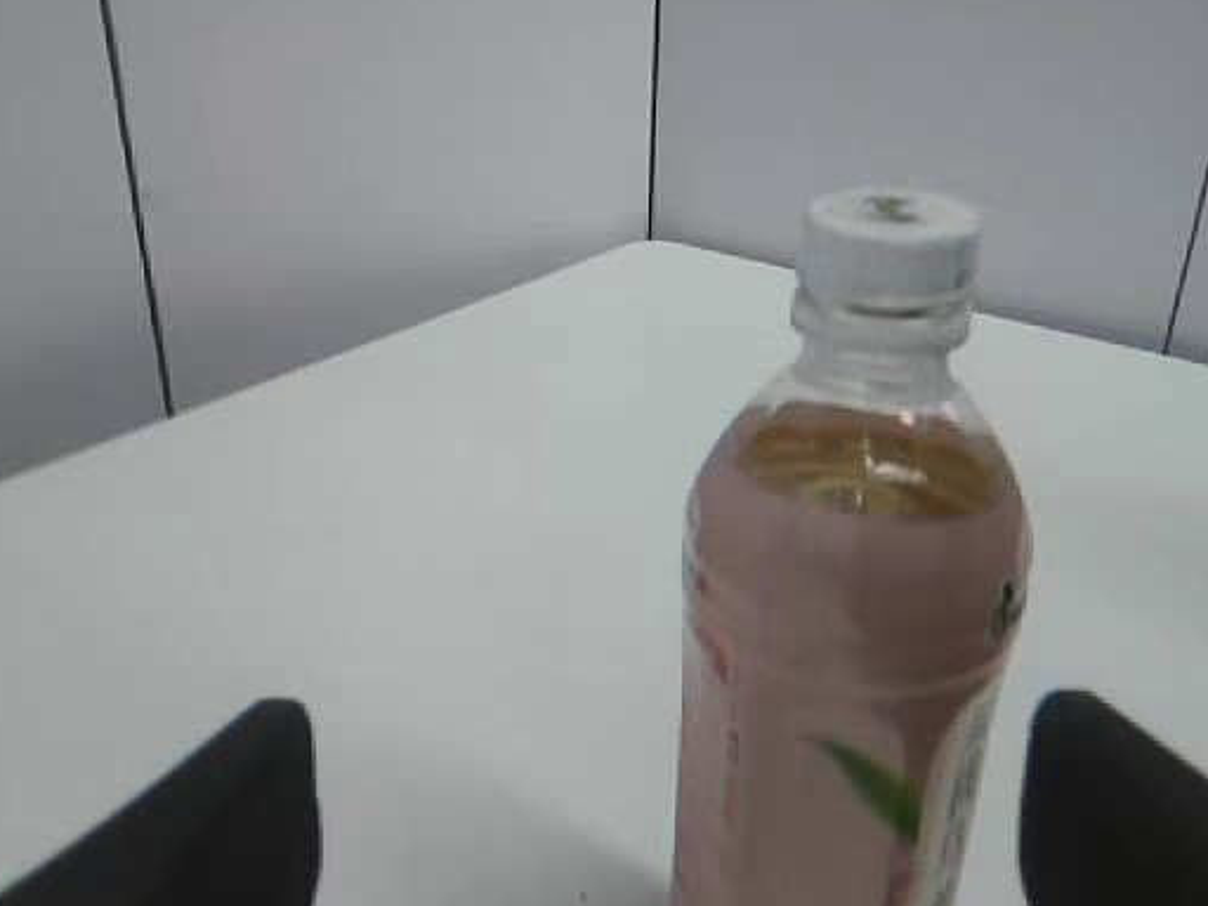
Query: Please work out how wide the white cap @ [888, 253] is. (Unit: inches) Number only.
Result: 1.1
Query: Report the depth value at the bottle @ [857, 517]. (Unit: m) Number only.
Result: 0.191
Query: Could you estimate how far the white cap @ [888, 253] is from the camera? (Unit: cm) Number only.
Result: 18.3
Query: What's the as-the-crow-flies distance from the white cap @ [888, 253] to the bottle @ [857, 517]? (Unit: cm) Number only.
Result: 4.3
